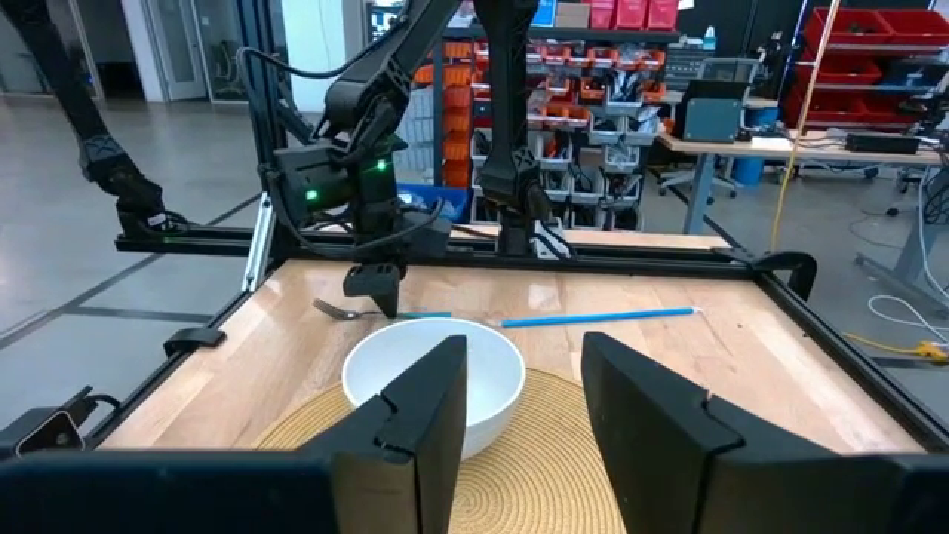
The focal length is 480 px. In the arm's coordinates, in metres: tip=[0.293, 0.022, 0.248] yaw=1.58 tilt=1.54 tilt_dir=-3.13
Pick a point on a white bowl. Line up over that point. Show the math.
White bowl: pixel (387, 353)
Going straight down, the gripper lands: below the picture
Offset right in the picture ≈ -0.093 m
Offset up in the picture ≈ 0.290 m
Picture right, in the arm's axes = (cos(yaw), sin(yaw)) = (cos(1.58), sin(1.58)) = (-0.009, 1.000)
Picture up, in the arm's axes = (-sin(yaw), cos(yaw)) = (-1.000, -0.009)
Move = offset right × picture right + offset up × picture up = -0.093 × (-0.009, 1.000) + 0.290 × (-1.000, -0.009) = (-0.289, -0.096) m
New position = tip + move = (0.293, 0.022) + (-0.289, -0.096) = (0.004, -0.074) m
Distance to move = √((-0.289)² + (-0.096)²) = 0.305 m
Already lined up (within 0.02 m)? 0.305 ≥ 0.02, so no
